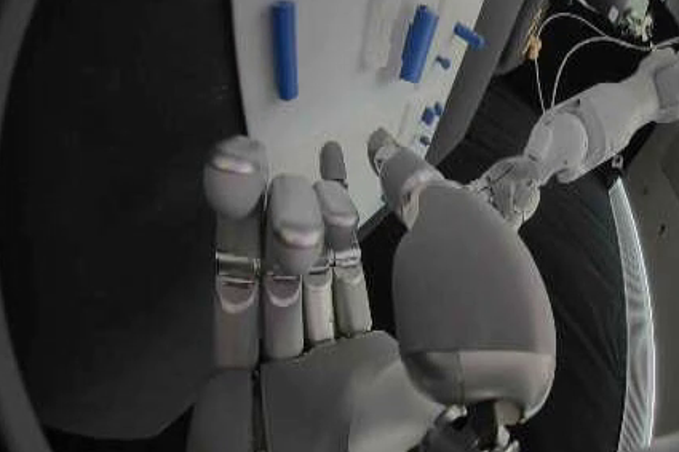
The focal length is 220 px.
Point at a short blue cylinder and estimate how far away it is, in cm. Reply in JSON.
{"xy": [283, 11], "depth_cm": 8.9}
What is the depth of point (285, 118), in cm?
15.4
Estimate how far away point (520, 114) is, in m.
1.954
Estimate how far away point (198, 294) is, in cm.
17.7
